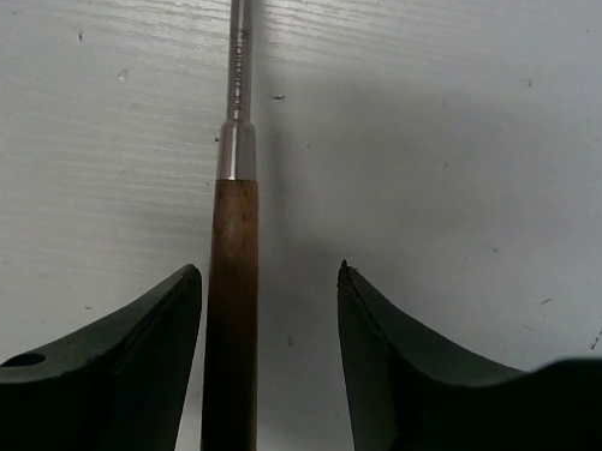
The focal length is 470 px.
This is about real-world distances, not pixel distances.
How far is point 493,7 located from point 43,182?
0.147 metres

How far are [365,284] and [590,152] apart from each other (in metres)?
0.083

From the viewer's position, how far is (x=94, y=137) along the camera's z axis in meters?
0.146

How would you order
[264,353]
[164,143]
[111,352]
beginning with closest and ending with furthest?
1. [111,352]
2. [164,143]
3. [264,353]

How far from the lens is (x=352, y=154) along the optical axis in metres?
0.146

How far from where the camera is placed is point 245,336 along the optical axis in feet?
0.405

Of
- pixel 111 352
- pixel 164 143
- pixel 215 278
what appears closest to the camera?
pixel 111 352

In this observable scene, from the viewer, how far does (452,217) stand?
15.2cm

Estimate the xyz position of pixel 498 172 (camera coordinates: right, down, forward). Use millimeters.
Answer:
(61, -17, 148)

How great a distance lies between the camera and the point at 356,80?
0.140 meters

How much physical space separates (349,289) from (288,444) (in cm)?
9.1

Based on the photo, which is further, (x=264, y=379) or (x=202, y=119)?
(x=264, y=379)

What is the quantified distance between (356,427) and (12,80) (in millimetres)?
140

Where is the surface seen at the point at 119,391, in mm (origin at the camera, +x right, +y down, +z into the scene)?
(-30, 28, 77)

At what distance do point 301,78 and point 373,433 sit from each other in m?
0.098

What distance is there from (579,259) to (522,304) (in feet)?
0.076

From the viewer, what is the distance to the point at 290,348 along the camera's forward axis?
16.9 centimetres

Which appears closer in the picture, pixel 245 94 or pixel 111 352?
pixel 111 352

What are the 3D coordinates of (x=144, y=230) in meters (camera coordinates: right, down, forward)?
(-0.052, 0.002, 0.155)

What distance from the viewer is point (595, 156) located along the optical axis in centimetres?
14.6

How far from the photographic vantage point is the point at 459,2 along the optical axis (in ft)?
0.435

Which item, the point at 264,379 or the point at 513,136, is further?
the point at 264,379

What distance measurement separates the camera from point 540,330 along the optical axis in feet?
0.541
